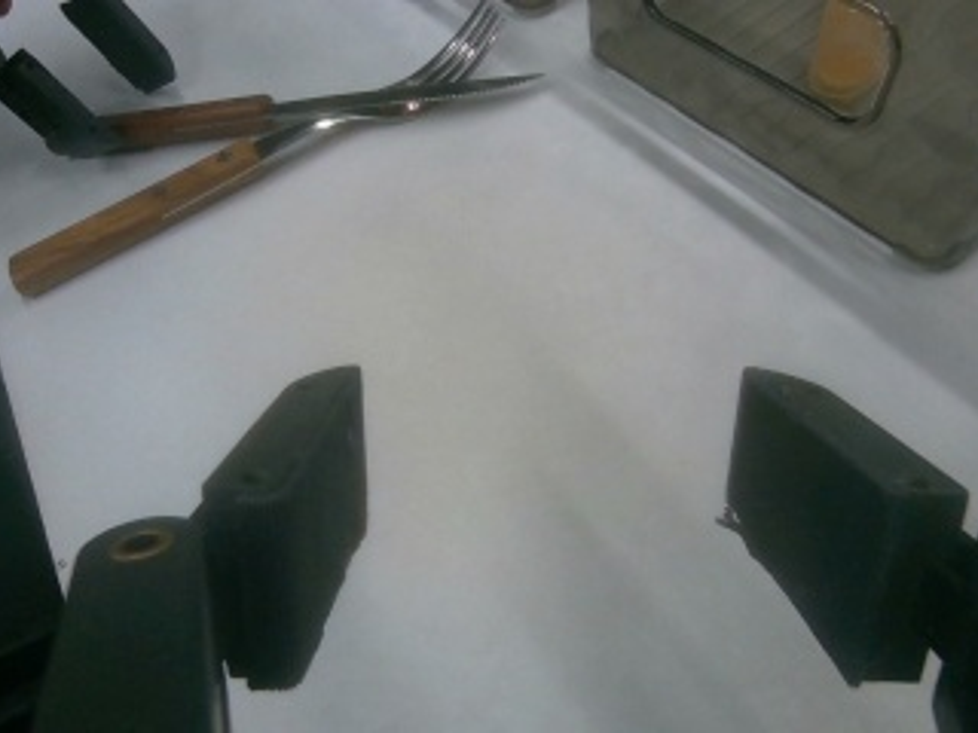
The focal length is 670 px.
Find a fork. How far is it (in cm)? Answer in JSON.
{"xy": [62, 255], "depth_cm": 23.5}
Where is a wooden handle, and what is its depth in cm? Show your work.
Position in the image: (163, 206)
Edges: (13, 281), (258, 157)
Size in pixels = sqrt((258 - 13)^2 + (281 - 157)^2) = 275 px
Actual size ≈ 9.6 cm
Distance from the camera = focal length * actual size / size in pixels = 670 * 9.6 / 275 = 23.4 cm
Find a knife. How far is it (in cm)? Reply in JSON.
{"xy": [239, 114], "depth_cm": 25.7}
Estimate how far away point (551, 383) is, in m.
0.187
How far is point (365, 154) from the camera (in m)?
0.248
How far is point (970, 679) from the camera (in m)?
0.061
